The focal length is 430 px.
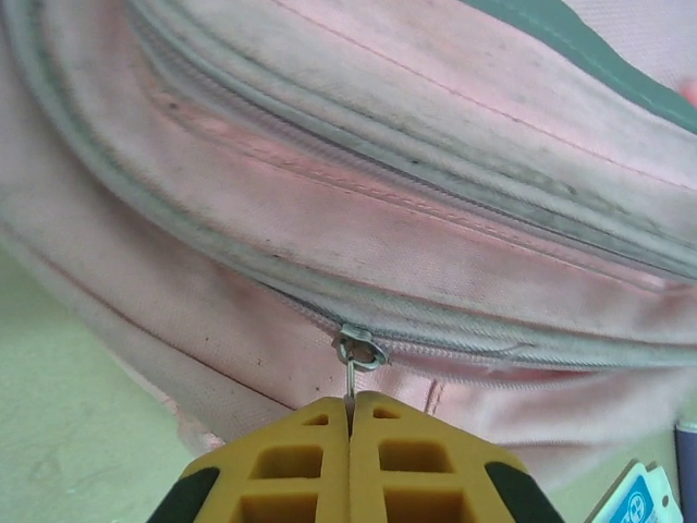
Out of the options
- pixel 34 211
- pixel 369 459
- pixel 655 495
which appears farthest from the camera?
pixel 655 495

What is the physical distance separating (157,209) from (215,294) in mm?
32

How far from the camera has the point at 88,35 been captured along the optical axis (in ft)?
0.433

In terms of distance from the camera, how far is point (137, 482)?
5.83 inches

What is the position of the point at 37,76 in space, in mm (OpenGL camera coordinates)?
(-93, 55, -128)

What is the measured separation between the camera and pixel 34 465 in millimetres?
135

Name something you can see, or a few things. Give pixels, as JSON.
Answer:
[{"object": "bag", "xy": [381, 218]}]

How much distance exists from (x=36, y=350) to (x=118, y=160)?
2.68 inches

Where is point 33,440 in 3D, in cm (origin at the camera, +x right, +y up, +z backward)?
(-10.0, -5.9, -13.6)

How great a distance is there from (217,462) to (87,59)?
130 millimetres

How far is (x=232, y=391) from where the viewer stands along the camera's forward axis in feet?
0.446

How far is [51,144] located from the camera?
0.132 meters

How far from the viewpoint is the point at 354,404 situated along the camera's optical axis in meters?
0.085

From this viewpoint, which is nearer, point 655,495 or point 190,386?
point 190,386

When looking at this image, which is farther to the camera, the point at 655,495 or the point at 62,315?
the point at 655,495

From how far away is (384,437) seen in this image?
0.072 m

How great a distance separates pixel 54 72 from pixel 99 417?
0.113 m

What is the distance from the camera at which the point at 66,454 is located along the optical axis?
0.139 metres
